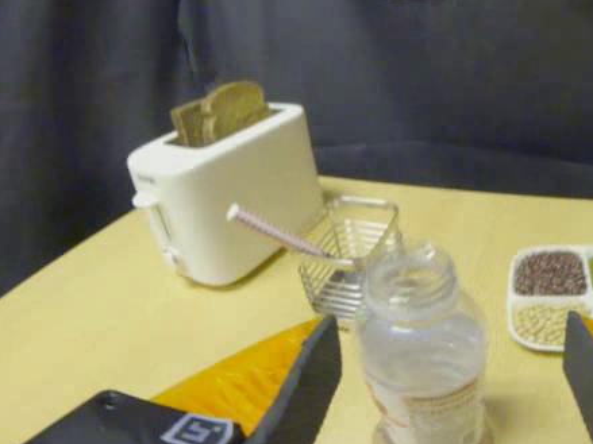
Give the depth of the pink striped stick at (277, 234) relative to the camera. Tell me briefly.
34.0cm or so.

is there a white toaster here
yes

